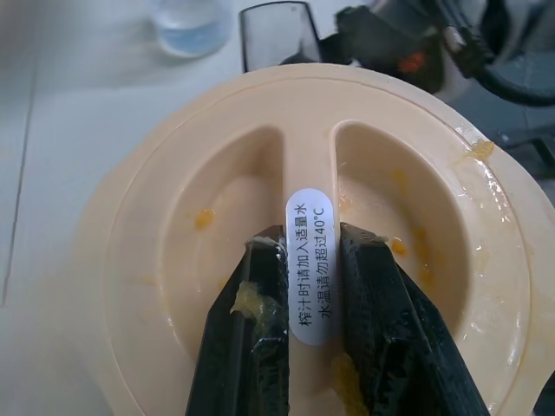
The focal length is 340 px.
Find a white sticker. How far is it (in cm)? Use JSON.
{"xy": [315, 318], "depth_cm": 8.3}
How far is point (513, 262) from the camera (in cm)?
9.6
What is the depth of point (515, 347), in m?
0.087
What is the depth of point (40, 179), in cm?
30.2
